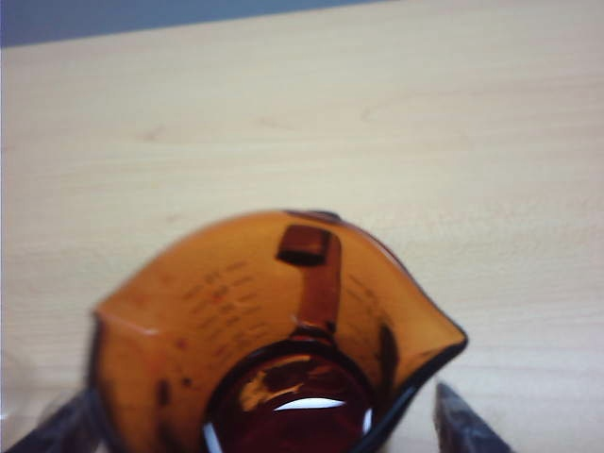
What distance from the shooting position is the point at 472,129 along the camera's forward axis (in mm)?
228

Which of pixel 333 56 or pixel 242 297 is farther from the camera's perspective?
pixel 333 56

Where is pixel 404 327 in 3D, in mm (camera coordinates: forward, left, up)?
(82, -19, -20)

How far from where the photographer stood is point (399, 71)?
28.8 cm

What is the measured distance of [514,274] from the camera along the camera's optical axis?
157mm

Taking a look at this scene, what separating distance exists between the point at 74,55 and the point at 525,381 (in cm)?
41.2

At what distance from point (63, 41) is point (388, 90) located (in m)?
0.33

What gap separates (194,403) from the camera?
10.7 centimetres

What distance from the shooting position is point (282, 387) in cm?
12.2

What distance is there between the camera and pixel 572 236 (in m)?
0.17

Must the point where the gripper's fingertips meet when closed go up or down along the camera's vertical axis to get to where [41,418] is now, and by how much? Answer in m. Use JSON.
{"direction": "down", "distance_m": 0.023}

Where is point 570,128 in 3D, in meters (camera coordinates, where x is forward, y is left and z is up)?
(0.220, -0.134, 0.049)

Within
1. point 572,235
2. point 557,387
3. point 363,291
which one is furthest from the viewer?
point 572,235

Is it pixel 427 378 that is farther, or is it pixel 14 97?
pixel 14 97

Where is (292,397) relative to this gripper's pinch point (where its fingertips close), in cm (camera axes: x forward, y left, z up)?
(2.5, -0.5, -1.1)

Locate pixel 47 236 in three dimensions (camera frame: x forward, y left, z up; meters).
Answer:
(0.199, 0.120, -0.005)

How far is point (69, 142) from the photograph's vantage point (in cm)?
26.2

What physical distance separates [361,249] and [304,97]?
0.20 metres

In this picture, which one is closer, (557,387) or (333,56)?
(557,387)

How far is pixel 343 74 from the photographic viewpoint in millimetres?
293

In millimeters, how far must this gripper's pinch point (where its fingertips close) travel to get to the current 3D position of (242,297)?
24

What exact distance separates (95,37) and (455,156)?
0.36 metres

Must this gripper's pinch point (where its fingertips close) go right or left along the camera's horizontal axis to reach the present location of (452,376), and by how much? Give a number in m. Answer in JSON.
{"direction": "right", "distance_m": 0.053}

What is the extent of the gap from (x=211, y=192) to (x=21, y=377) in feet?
0.35

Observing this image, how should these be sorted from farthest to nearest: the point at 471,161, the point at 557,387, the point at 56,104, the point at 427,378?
the point at 56,104 > the point at 471,161 > the point at 557,387 > the point at 427,378

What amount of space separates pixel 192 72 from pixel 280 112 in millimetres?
102

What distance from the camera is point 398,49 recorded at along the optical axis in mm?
312
